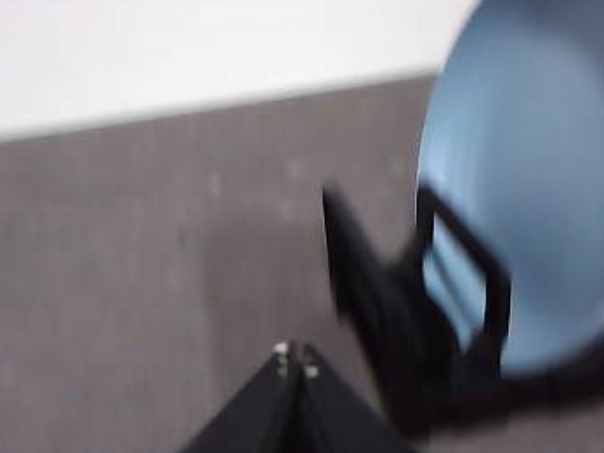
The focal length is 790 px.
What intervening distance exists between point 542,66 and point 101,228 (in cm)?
32.1

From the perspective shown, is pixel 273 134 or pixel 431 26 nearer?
pixel 273 134

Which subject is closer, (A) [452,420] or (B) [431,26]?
(A) [452,420]

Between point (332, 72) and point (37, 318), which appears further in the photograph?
point (332, 72)

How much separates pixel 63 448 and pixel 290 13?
500 millimetres

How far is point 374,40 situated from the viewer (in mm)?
776

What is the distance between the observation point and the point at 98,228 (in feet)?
1.83

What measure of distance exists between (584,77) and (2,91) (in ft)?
1.82

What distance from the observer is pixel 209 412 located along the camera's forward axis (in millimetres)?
376

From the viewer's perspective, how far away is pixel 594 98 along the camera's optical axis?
0.35m

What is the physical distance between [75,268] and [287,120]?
267 mm

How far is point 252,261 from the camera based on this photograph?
498 millimetres

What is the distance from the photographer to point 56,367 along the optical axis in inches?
16.51

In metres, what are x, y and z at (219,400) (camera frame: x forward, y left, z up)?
(0.383, 0.040, -0.084)

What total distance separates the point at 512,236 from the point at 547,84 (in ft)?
0.25

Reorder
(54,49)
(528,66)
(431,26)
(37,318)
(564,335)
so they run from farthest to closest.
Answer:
(431,26)
(54,49)
(37,318)
(528,66)
(564,335)

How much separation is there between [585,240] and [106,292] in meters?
0.28

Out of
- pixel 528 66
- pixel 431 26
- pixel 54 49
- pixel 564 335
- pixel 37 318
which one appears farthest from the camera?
pixel 431 26

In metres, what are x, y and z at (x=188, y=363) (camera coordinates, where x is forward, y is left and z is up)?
(0.411, 0.059, -0.071)

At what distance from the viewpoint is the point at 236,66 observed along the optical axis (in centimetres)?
76.1

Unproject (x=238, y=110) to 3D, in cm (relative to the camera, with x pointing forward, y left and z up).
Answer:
(75.0, 6.1, 11.1)

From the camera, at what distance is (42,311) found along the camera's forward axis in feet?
1.54

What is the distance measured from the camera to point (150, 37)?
0.73 meters
